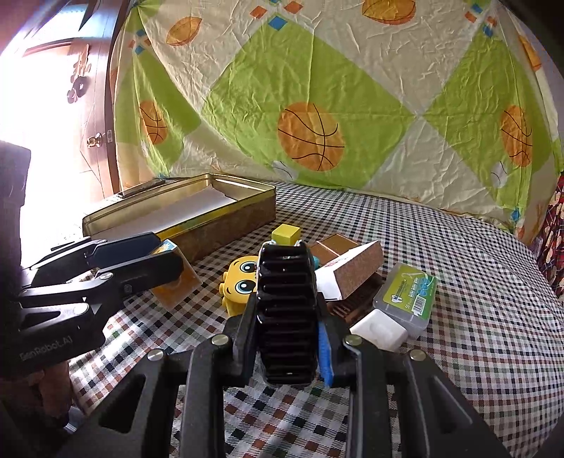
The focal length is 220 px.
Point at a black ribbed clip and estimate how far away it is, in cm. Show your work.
Pixel: (285, 310)
Edge pixels: (257, 313), (317, 312)
Apparent size = sqrt((317 - 257)^2 + (313 - 312)^2) = 60 px
Real size ≈ 2.8 cm
Distance = focal length * real size / apparent size = 220 * 2.8 / 60 = 10.3 cm
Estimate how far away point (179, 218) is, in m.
0.34
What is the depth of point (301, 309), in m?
0.09
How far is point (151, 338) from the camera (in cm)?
14.2
